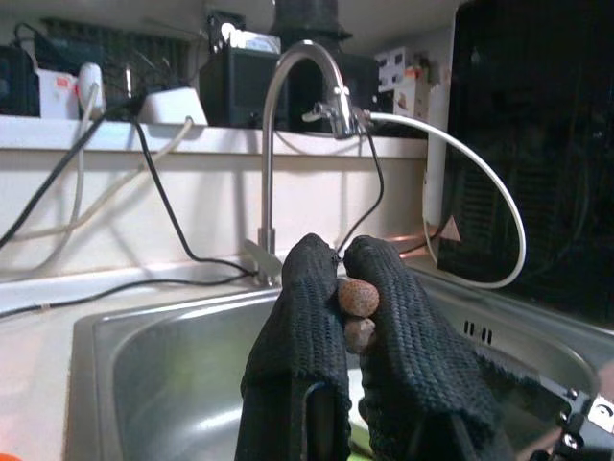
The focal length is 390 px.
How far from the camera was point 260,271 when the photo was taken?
601 mm

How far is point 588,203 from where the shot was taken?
499 millimetres

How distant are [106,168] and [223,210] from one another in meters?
0.178

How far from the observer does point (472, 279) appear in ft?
2.142

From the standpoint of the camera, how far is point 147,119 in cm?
51.4

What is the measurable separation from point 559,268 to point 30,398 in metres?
0.626

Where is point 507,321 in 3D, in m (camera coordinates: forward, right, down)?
(0.523, 0.267, 0.124)

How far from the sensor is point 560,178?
523mm

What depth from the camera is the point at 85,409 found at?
12.38 inches

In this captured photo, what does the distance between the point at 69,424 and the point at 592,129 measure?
2.101 feet

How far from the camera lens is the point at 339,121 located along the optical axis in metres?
0.404

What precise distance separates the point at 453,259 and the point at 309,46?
43.2 centimetres

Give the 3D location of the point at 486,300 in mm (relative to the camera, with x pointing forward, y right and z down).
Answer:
(589, 270, 107)

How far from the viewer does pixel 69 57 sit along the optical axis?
505 millimetres

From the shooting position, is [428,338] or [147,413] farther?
[147,413]

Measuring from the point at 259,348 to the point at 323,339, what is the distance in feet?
0.040

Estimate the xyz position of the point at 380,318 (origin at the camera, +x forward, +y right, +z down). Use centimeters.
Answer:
(6.9, 1.2, 1.6)

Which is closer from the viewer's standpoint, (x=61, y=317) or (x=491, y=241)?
(x=61, y=317)

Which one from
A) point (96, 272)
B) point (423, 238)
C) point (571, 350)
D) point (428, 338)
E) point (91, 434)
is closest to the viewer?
point (428, 338)

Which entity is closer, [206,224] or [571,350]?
[571,350]

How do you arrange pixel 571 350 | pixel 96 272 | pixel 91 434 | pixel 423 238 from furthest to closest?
pixel 423 238 → pixel 96 272 → pixel 571 350 → pixel 91 434

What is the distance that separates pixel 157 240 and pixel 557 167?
581mm

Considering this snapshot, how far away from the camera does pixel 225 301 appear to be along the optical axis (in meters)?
0.550
